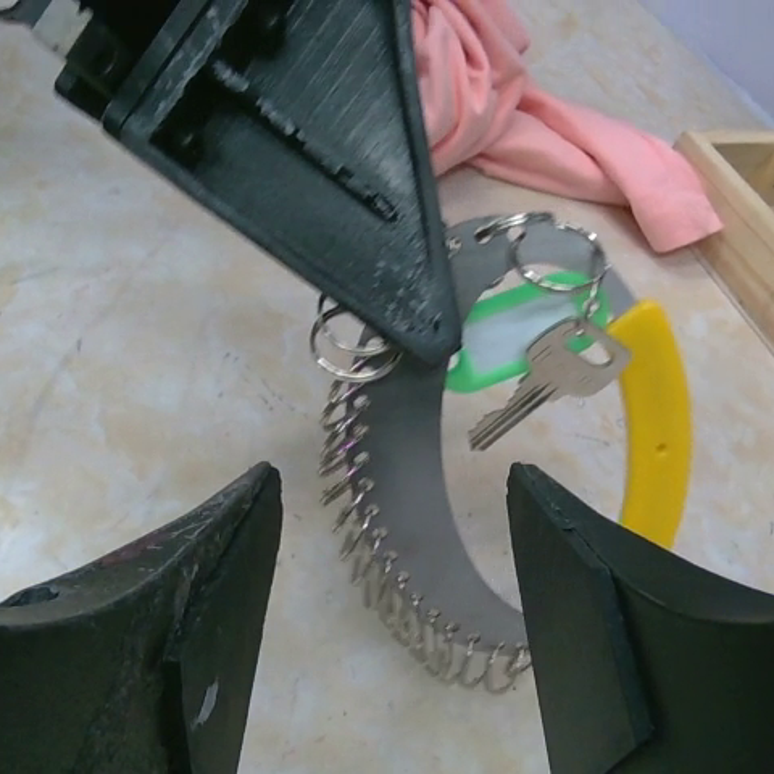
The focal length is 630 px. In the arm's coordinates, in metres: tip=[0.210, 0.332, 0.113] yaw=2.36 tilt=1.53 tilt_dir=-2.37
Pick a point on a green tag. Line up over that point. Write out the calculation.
Green tag: at (507, 321)
Spot straight below the gripper: (372, 520)
Offset right in the picture ≈ 0.020 m
Offset up in the picture ≈ 0.034 m
Picture right, in the arm's axes = (cos(yaw), sin(yaw)) = (cos(2.36), sin(2.36)) = (-0.710, 0.704)
Picture up, in the arm's axes = (-sin(yaw), cos(yaw)) = (-0.704, -0.710)
Move = offset right · picture right + offset up · picture up = 0.020 · (-0.710, 0.704) + 0.034 · (-0.704, -0.710) = (-0.038, -0.010) m
New position = tip + move = (0.210, 0.332) + (-0.038, -0.010) = (0.172, 0.322) m
Length of the move = √((-0.038)² + (-0.010)²) = 0.039 m
Lined up already (within 0.02 m)? 0.039 ≥ 0.02, so no
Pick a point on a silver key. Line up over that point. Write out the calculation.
Silver key: at (557, 374)
Spot straight below the gripper: (372, 520)
Offset right in the picture ≈ 0.037 m
Offset up in the picture ≈ 0.027 m
Picture right, in the arm's axes = (cos(yaw), sin(yaw)) = (cos(2.36), sin(2.36)) = (-0.710, 0.704)
Picture up, in the arm's axes = (-sin(yaw), cos(yaw)) = (-0.704, -0.710)
Move = offset right · picture right + offset up · picture up = 0.037 · (-0.710, 0.704) + 0.027 · (-0.704, -0.710) = (-0.045, 0.007) m
New position = tip + move = (0.210, 0.332) + (-0.045, 0.007) = (0.165, 0.339) m
Length of the move = √((-0.045)² + 0.007²) = 0.046 m
Lined up already (within 0.02 m)? 0.046 ≥ 0.02, so no
